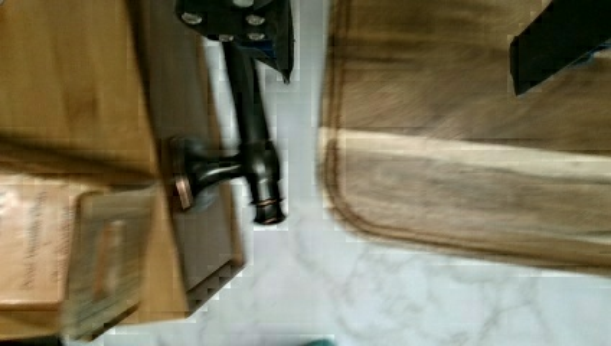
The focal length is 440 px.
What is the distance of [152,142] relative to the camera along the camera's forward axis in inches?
10.07

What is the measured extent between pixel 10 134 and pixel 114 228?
0.11 meters

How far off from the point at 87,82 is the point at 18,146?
0.05 metres

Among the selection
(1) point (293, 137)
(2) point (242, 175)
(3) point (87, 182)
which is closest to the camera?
(3) point (87, 182)

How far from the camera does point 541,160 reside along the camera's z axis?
1.096 feet

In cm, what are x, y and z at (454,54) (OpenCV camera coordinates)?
(10.8, -8.7, 33.9)

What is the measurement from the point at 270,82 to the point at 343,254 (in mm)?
156

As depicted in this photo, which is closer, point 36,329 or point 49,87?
point 36,329

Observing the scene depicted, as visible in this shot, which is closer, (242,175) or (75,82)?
(75,82)

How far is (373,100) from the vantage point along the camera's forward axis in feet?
1.14

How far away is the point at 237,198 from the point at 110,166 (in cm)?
13.8

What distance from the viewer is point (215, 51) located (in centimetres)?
37.6

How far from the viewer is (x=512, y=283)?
1.168ft

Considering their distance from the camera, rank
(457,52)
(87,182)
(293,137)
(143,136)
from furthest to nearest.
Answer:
(293,137) → (457,52) → (143,136) → (87,182)

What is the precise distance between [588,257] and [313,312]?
8.60 inches

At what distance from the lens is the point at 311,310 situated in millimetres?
378

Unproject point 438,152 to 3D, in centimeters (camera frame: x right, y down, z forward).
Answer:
(9.8, -1.3, 34.3)

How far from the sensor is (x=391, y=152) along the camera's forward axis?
34.7 centimetres

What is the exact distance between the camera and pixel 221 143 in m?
0.37

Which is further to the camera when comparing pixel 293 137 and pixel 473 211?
pixel 293 137

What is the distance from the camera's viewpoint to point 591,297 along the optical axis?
349 mm

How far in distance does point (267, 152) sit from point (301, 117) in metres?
0.09

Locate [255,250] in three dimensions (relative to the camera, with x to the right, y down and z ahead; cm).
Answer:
(-4.8, 7.0, 38.2)
